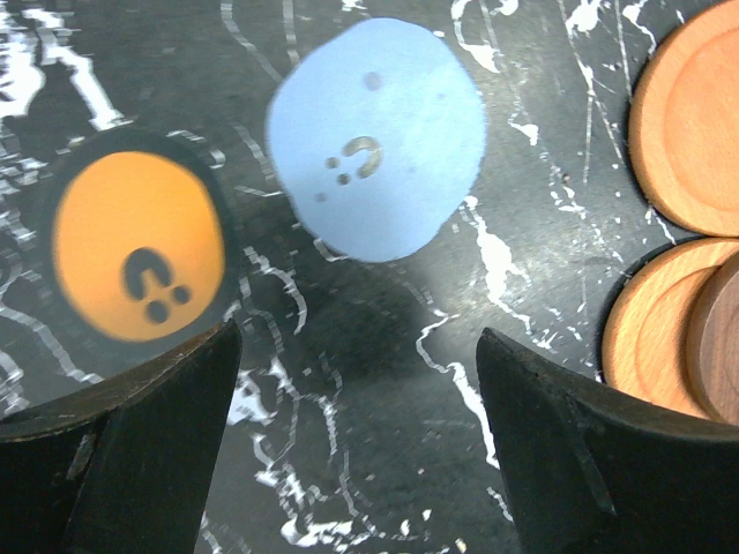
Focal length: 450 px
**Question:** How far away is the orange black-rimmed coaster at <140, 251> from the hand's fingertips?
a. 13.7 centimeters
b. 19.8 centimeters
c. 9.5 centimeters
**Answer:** c

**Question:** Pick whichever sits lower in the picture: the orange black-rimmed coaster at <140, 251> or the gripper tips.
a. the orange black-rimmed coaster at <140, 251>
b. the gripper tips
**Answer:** b

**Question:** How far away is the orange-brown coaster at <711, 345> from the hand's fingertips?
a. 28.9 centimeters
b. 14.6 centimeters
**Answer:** b

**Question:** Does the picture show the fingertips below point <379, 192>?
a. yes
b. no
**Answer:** a

